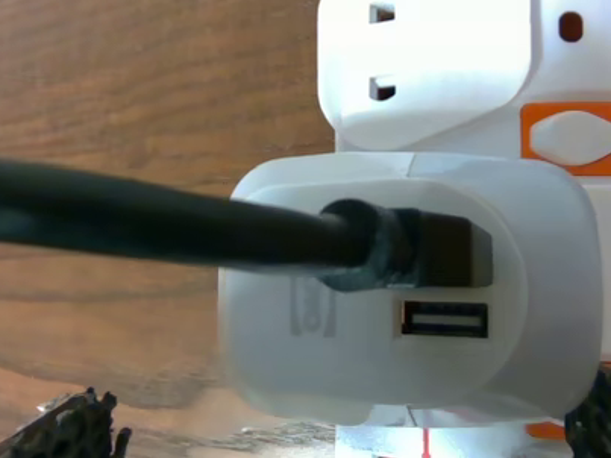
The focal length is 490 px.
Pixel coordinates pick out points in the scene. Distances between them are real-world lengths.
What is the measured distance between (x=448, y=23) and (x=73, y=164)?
0.485 ft

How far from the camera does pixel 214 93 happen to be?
0.550ft

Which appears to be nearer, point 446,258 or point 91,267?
point 446,258

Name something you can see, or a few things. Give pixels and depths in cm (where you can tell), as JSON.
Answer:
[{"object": "plug", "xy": [407, 298]}, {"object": "strip", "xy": [581, 64], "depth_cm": 10.1}]

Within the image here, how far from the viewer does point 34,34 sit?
205 mm

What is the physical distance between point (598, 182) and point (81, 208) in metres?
0.10

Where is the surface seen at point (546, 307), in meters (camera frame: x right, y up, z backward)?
(0.035, -0.012, -0.071)

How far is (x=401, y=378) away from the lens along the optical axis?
0.254ft

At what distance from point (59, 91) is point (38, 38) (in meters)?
0.03

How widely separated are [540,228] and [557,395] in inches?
1.02

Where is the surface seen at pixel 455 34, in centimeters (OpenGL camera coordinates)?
(3.2, 4.2, -10.6)

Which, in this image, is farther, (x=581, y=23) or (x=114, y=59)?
(x=114, y=59)

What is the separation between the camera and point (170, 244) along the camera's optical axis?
1.21 inches

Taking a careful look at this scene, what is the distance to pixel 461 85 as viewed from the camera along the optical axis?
106 mm

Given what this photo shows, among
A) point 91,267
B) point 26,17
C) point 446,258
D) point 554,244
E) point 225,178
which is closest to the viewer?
point 446,258

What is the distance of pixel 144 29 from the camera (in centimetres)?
18.2

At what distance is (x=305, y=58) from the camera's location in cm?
15.5

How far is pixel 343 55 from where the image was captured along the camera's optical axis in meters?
0.12
